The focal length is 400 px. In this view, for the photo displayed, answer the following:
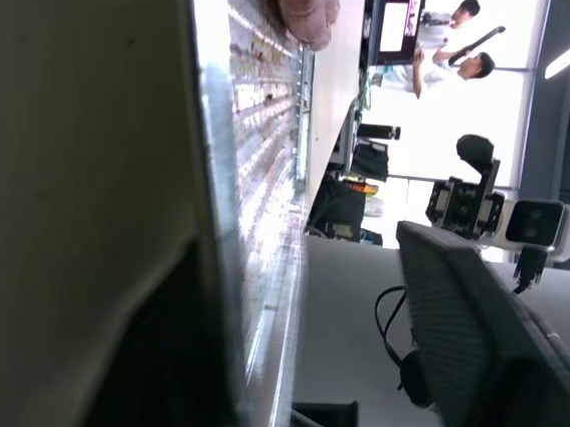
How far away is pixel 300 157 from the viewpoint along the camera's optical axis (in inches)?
8.91

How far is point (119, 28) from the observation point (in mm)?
78

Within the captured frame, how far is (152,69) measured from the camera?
8.1 centimetres

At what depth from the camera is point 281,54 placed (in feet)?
0.563

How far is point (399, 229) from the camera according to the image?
0.351ft

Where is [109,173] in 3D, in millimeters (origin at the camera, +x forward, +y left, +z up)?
(83, 36, 8)

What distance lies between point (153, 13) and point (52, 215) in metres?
0.045

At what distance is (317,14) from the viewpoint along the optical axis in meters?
0.148

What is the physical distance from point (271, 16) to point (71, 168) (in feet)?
0.335

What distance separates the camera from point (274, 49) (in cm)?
15.8

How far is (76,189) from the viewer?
81 millimetres

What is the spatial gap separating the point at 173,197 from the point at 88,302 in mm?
28

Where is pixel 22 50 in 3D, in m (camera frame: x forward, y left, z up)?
(0.073, 0.048, 0.030)

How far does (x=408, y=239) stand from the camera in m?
0.097

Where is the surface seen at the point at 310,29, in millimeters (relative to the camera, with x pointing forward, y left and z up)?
(157, -10, 74)
